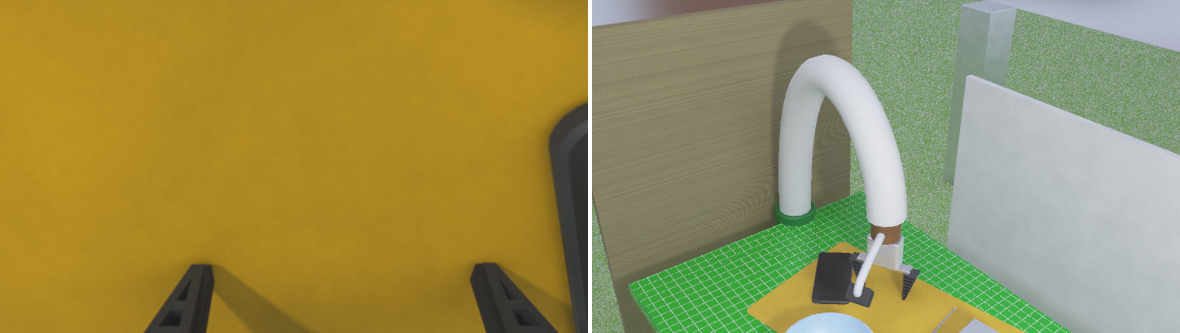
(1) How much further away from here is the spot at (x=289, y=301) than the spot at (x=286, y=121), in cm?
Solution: 4.7 cm.
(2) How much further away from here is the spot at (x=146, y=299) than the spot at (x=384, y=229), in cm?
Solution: 2.5 cm.
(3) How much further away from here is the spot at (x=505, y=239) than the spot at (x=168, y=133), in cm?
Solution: 2.2 cm.
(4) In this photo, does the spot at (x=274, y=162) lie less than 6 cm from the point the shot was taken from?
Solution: Nope.
